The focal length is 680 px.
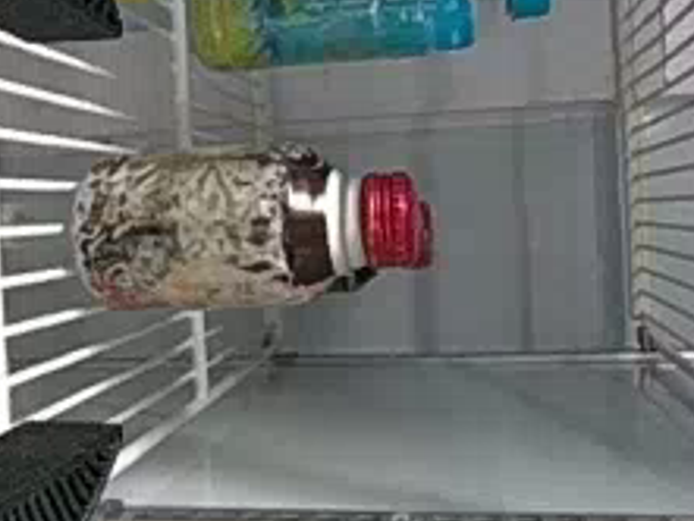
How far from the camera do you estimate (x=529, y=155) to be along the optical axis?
527mm

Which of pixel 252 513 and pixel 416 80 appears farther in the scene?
pixel 416 80

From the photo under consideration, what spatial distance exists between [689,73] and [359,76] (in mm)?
252

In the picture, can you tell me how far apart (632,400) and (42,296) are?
1.473 ft

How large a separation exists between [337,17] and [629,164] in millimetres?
253

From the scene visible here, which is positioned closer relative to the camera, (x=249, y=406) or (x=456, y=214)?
(x=249, y=406)

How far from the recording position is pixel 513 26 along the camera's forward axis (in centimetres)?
50.7

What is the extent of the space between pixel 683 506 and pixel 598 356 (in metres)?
0.247

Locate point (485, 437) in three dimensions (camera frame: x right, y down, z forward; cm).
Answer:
(6.9, 8.7, 33.9)

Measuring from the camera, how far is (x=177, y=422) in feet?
1.166

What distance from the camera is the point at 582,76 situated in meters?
0.502

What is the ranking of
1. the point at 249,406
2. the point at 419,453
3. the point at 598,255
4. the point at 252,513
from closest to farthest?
the point at 252,513, the point at 419,453, the point at 249,406, the point at 598,255

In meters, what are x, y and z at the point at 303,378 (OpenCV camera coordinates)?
(-0.030, 0.083, 0.488)

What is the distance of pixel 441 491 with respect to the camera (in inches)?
10.92

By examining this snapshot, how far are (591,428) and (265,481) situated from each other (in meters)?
0.166

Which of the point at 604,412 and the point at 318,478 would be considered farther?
the point at 604,412

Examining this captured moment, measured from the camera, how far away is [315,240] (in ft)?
0.827

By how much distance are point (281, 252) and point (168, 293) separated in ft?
0.162

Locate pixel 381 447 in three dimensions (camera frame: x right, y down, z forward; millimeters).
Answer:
(17, 90, 334)

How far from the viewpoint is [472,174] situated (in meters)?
0.536

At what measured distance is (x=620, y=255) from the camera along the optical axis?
20.52 inches

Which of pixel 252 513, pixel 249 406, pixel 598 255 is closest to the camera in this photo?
pixel 252 513

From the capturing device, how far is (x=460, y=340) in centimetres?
54.9
